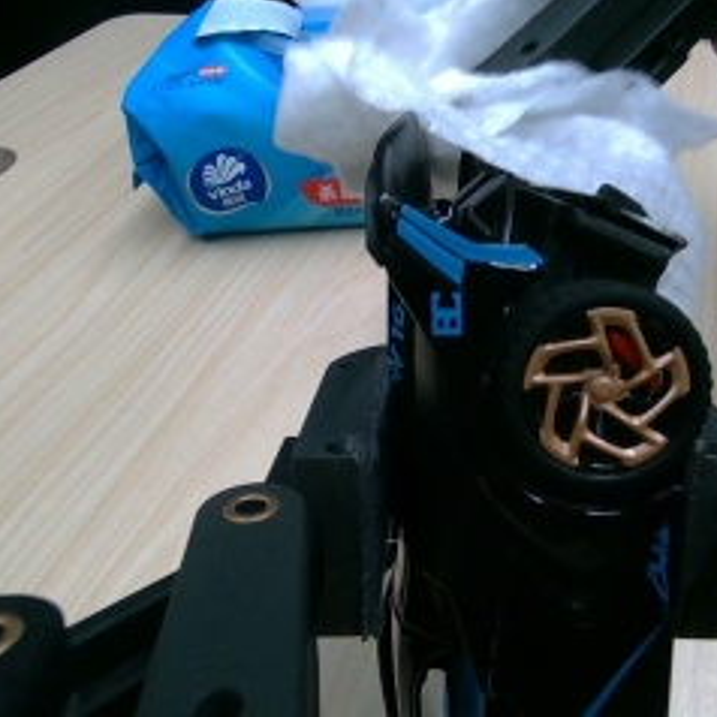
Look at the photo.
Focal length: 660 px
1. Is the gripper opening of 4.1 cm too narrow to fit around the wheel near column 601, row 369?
No.
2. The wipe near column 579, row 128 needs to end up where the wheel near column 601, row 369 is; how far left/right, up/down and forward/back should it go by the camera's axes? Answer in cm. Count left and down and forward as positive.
[+0.0, +2.9, -0.9]
